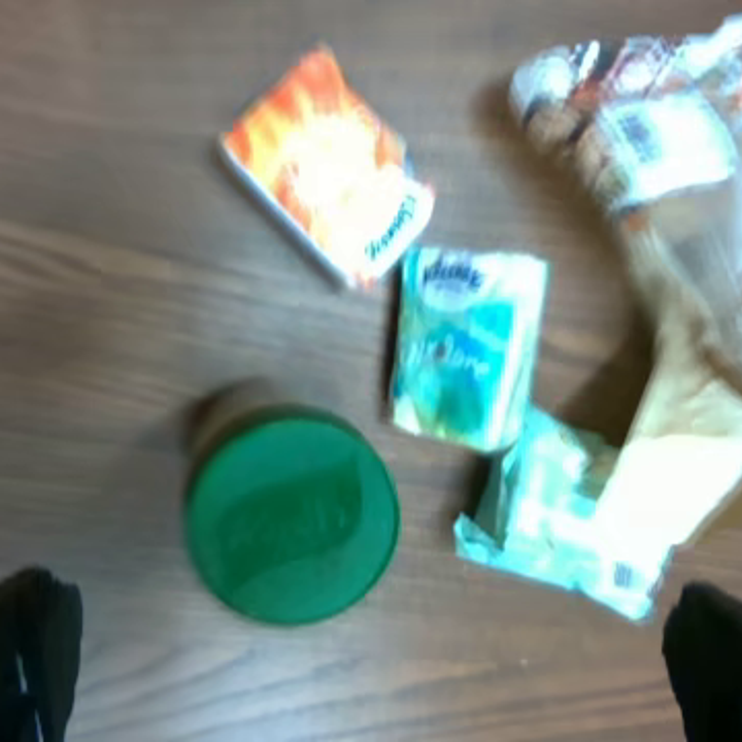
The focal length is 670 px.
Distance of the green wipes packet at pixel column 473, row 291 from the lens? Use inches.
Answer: Approximately 9.9in.
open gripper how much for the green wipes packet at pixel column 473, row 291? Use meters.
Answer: I'd estimate 0.054m.
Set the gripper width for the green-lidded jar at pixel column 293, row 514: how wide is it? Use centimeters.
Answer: Around 6.6cm across.
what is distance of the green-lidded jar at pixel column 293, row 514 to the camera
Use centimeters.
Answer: Close to 20.2cm.
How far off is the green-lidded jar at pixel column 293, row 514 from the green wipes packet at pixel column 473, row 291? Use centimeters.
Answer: It's about 10.8cm.
